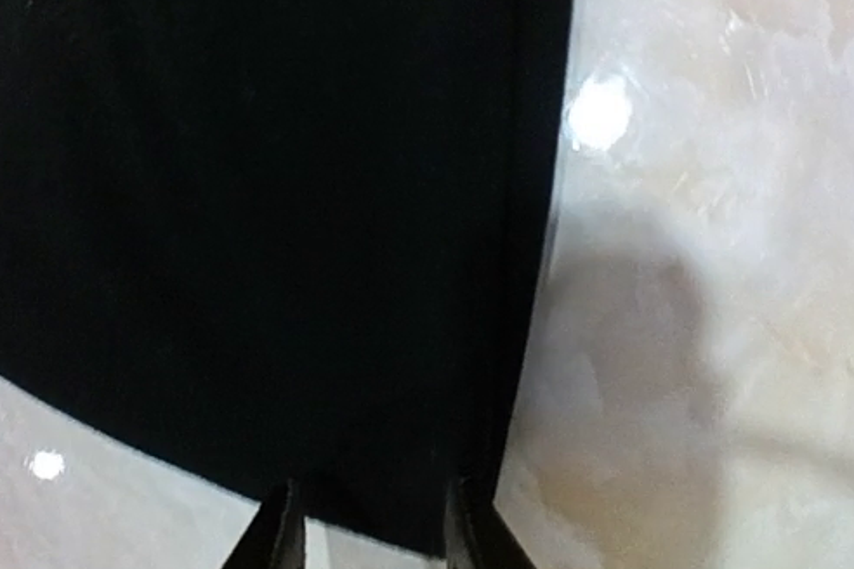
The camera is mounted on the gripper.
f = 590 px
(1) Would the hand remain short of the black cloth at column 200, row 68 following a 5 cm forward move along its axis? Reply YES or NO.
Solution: YES
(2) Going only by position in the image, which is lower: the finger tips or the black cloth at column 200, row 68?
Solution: In the image, the finger tips appear lower than the black cloth at column 200, row 68.
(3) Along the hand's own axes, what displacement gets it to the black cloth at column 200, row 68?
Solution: It's 3.7 cm to the left, 6.2 cm up and 6.1 cm forward in the gripper's frame.
